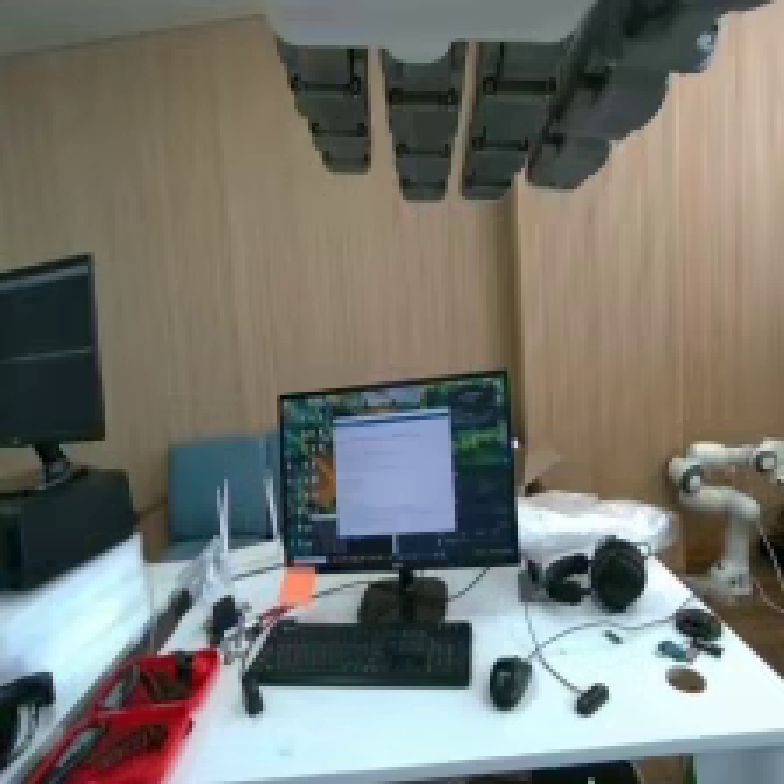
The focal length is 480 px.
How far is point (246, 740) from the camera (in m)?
0.806
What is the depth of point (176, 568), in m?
1.509
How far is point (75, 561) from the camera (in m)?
1.132
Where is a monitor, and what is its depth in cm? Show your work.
Location: (407, 477)
Endpoints: (286, 504), (513, 491)
Size in the image = sqrt((513 - 286)**2 + (504 - 491)**2) = 227 px
Physical size ~ 52.5 cm
Depth = focal length * physical size / size in the image = 480 * 52.5 / 227 = 111.0 cm
